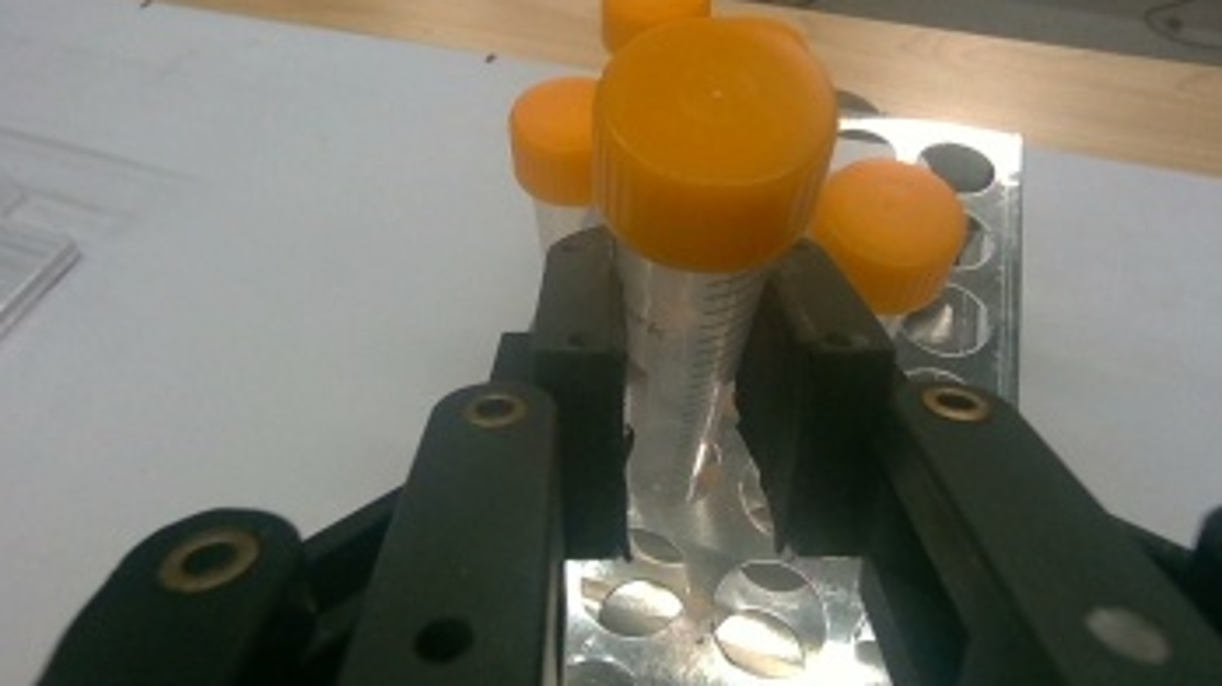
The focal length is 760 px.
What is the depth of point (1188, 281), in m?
0.254
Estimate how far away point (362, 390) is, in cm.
24.6
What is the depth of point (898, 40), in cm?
37.3
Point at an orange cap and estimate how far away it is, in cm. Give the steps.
Pixel: (716, 110)
Edge pixels: (716, 22), (716, 271)
Apparent span = 271 - 22 = 249 px
True span ≈ 2.2 cm
Depth = focal length · true span / apparent span = 760 · 2.2 / 249 = 6.7 cm
